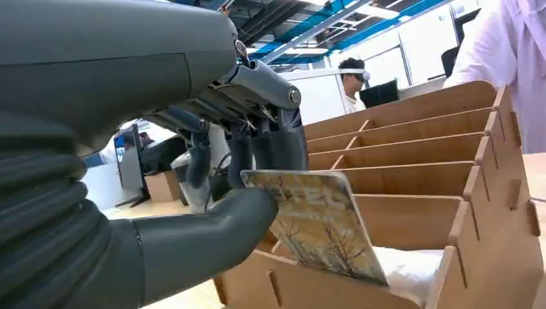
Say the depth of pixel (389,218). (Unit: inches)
6.5 in
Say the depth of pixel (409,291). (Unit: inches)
4.2 in
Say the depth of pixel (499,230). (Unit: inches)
5.7 in
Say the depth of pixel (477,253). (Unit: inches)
4.8 in
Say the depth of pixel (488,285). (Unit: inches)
5.1 in
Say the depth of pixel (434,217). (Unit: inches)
5.7 in
